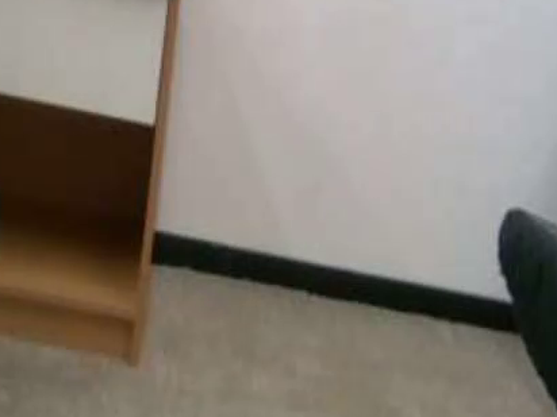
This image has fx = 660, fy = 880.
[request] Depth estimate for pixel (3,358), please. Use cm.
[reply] 89.4
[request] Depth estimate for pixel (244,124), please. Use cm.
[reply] 126.3
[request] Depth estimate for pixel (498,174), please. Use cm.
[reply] 134.4
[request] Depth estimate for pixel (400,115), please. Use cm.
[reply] 129.8
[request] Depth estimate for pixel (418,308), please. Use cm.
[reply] 137.3
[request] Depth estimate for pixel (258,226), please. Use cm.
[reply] 130.3
